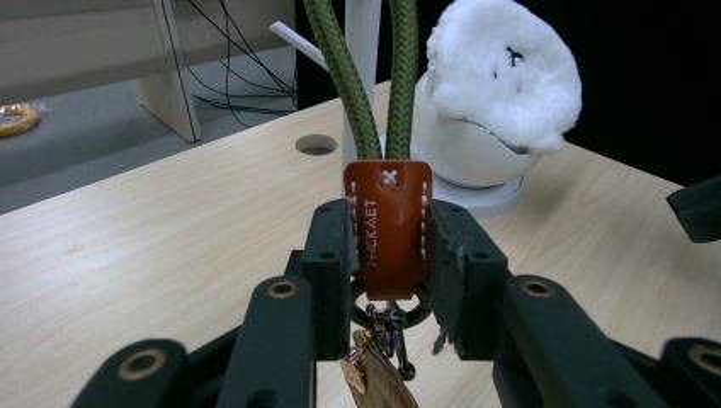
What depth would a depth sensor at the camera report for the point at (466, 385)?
22.3 centimeters
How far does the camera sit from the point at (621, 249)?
32.4 centimeters
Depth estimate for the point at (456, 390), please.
22.0 centimeters
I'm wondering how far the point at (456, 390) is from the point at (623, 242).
22.5 centimeters
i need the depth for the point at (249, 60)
222.2 centimeters
